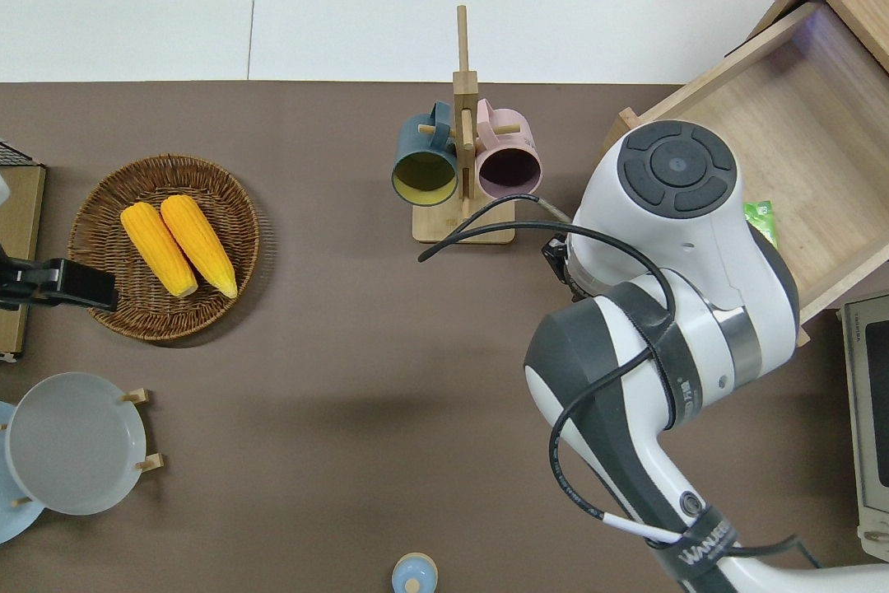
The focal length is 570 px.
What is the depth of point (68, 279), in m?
0.44
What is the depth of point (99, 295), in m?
0.47
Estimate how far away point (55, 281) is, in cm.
42.9
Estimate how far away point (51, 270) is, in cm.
43.1
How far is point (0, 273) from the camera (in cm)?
41.2
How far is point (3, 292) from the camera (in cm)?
43.8
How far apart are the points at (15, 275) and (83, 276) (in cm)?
4.2
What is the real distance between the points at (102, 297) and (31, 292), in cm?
4.6
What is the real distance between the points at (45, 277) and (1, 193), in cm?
9.0
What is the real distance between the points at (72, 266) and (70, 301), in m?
0.05
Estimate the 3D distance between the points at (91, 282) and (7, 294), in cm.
5.5
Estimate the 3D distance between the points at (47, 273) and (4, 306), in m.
0.14
